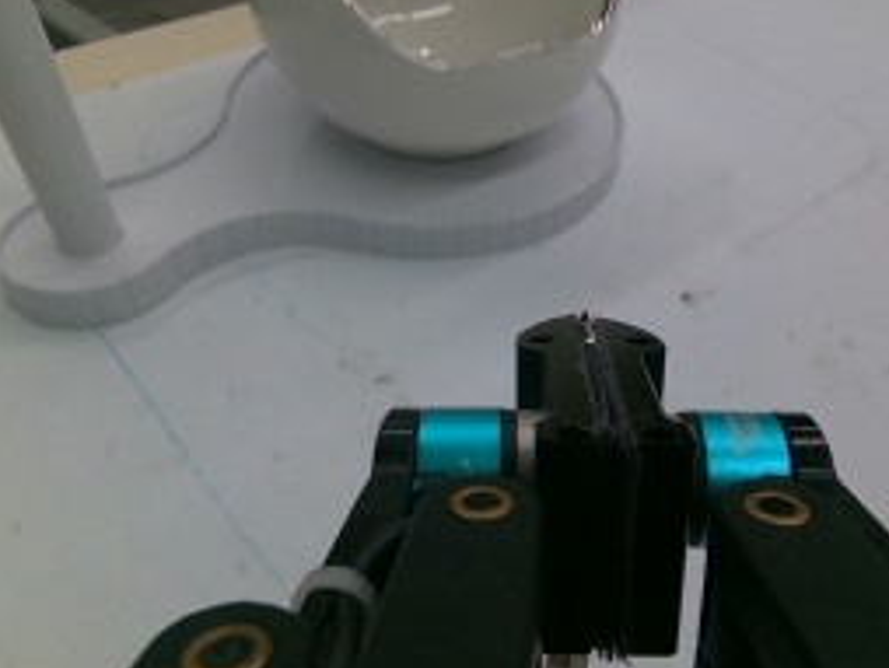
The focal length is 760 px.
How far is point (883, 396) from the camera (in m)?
0.26
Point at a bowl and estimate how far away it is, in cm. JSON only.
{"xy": [435, 26], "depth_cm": 32.5}
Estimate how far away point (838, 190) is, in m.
0.33
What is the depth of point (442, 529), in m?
0.07
